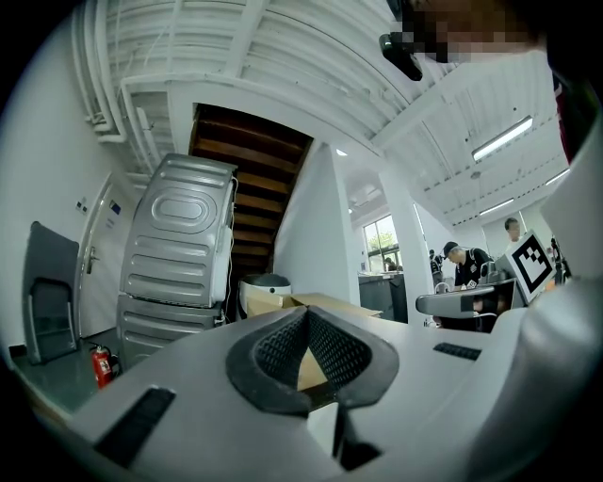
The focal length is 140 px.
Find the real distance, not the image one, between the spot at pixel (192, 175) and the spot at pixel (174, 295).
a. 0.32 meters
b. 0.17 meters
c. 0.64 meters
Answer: c
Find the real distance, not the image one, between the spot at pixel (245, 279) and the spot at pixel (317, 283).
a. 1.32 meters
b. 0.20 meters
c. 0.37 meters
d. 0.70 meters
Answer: d
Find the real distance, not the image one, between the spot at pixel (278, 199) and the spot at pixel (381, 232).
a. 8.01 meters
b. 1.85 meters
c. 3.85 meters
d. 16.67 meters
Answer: c
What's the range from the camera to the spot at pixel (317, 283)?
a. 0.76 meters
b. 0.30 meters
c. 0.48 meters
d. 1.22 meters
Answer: d
